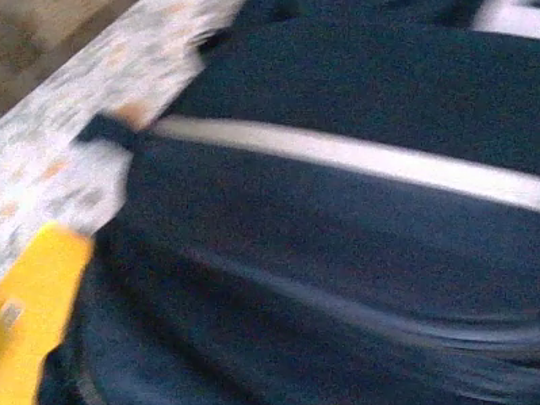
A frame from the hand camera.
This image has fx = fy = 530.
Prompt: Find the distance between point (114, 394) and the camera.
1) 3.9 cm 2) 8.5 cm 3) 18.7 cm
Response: 3

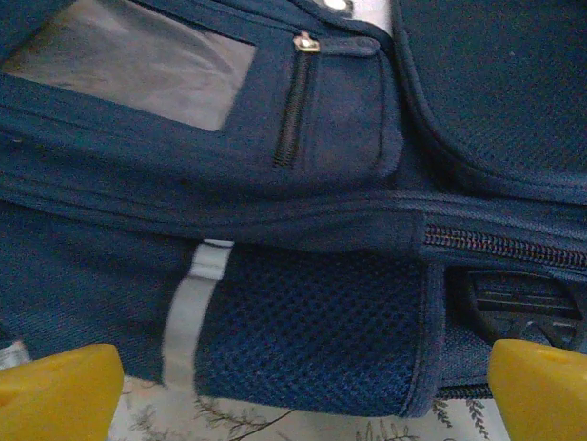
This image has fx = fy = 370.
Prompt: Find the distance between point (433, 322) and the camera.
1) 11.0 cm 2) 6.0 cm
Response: 1

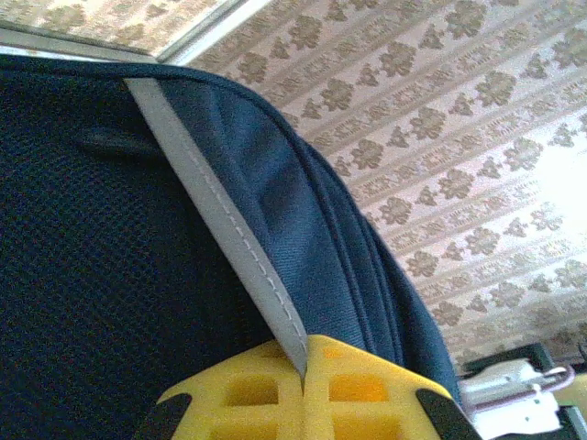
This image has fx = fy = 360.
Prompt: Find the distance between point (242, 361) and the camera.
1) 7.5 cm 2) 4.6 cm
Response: 1

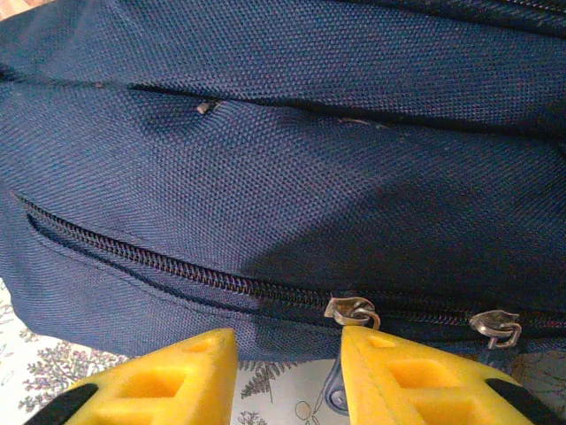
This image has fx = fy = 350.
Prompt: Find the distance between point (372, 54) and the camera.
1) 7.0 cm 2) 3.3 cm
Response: 1

